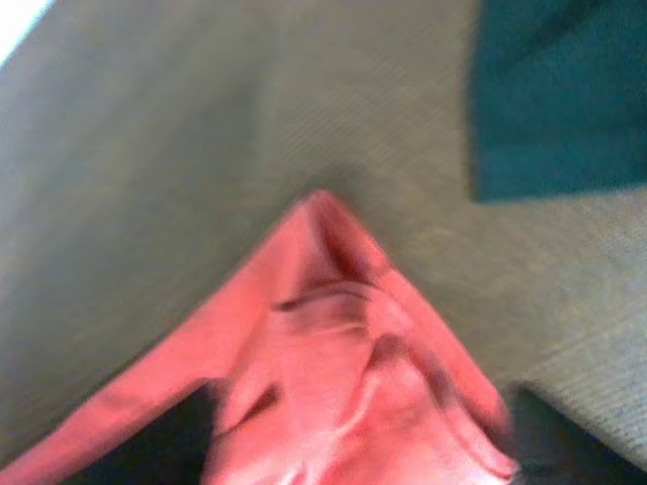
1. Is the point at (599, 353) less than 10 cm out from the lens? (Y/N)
N
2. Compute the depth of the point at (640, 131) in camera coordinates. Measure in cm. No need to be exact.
15 cm
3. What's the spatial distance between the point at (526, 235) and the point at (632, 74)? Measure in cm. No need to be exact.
7 cm
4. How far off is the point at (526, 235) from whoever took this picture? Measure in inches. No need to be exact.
7 in
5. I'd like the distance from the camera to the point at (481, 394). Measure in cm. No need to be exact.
18 cm
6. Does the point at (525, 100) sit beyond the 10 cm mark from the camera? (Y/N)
Y
